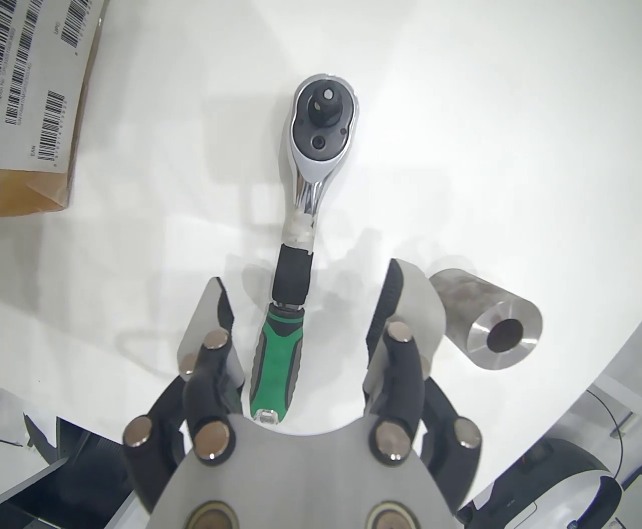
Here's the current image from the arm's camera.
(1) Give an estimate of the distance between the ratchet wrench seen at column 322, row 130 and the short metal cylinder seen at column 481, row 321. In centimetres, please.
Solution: 11.4 centimetres
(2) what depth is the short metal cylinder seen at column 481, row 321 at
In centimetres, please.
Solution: 10.8 centimetres
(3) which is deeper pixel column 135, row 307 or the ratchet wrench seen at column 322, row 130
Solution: pixel column 135, row 307
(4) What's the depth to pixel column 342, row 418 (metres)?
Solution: 0.187 metres
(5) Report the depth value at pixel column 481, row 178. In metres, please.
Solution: 0.136 metres
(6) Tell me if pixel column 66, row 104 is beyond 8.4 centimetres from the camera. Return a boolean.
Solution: true
